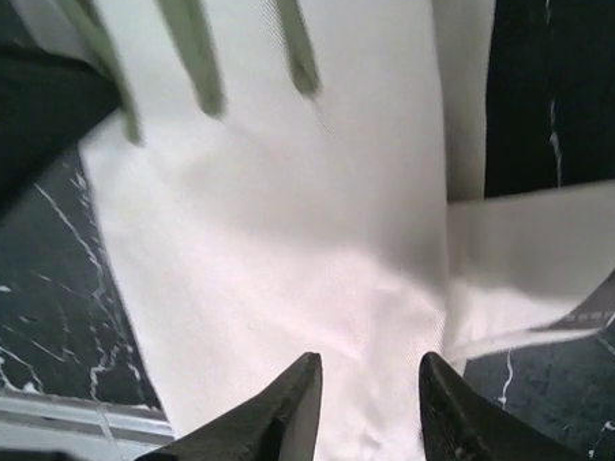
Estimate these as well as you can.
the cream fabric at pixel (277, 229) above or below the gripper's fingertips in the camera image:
Above.
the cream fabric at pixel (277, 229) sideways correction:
Left by 3.3 centimetres.
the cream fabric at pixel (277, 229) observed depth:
18.7 centimetres.
